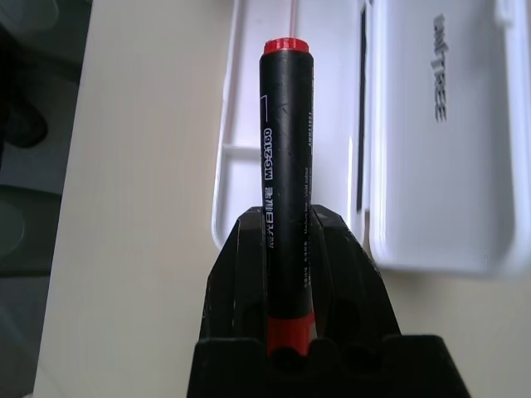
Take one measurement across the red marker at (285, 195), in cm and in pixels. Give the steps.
Actual span ≈ 1.6 cm
Edge pixels: (262, 195), (310, 195)
Span in pixels = 310 - 262 = 48 px
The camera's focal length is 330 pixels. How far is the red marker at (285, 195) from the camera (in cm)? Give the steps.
Depth = focal length · actual span / span in pixels = 330 · 1.6 / 48 = 11.0 cm
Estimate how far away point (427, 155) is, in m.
0.15
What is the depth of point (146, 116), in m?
0.20
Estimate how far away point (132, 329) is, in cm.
17.9
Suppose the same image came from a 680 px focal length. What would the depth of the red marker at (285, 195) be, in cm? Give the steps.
Depth = focal length · actual span / span in pixels = 680 · 1.6 / 48 = 22.7 cm
